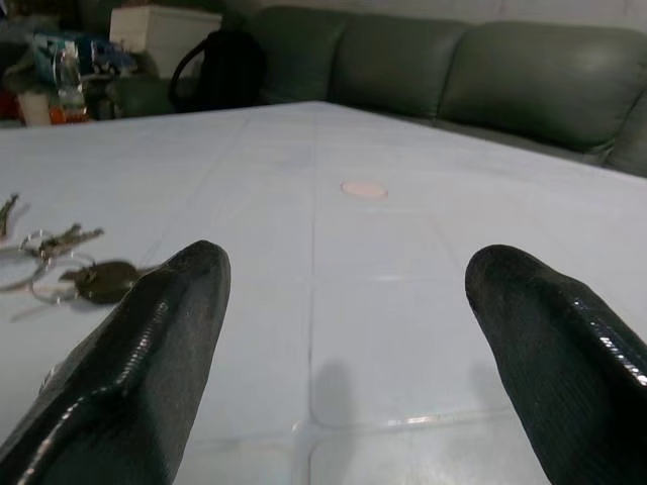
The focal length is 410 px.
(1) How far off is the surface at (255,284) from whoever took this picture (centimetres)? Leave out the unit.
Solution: 26.4
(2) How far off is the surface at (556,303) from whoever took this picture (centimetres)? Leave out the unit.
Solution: 7.1
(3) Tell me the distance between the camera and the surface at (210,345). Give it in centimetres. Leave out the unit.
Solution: 8.9
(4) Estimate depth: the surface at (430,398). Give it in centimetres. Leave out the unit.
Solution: 19.7
